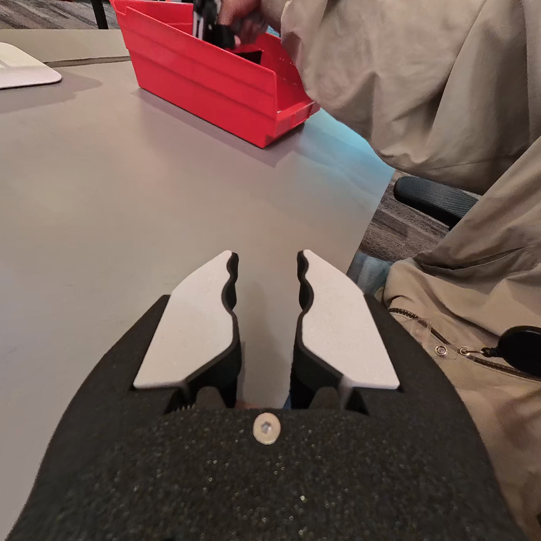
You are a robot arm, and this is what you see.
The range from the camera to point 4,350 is 14.8 centimetres.
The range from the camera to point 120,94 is 38.0 centimetres.
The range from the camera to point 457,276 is 29.6 centimetres.
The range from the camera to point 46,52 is 40.9 centimetres.
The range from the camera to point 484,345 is 23.8 centimetres.
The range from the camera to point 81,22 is 244.2 centimetres.
